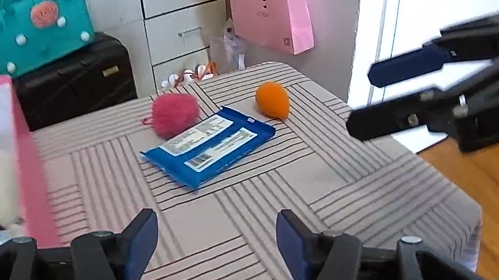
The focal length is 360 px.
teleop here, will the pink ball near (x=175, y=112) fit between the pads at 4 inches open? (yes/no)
yes
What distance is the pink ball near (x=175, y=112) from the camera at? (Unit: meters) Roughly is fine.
around 0.43 meters
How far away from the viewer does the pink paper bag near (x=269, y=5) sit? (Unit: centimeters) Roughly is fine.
around 102 centimeters
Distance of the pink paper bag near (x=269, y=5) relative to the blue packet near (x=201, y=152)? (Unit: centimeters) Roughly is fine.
around 76 centimeters
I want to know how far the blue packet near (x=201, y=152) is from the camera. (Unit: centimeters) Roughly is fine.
around 39 centimeters
